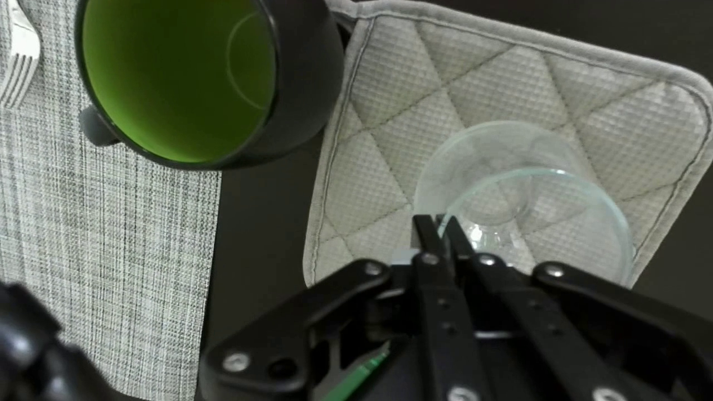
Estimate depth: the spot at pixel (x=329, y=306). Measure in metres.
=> 0.104m.
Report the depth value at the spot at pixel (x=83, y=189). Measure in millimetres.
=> 317mm.
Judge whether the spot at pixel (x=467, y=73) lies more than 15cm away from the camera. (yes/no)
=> Yes.
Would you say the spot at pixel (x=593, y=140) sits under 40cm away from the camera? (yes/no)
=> Yes.
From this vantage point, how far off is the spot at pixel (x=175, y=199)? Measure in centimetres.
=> 30.5cm.
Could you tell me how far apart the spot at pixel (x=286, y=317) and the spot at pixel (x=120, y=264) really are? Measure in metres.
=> 0.295m.
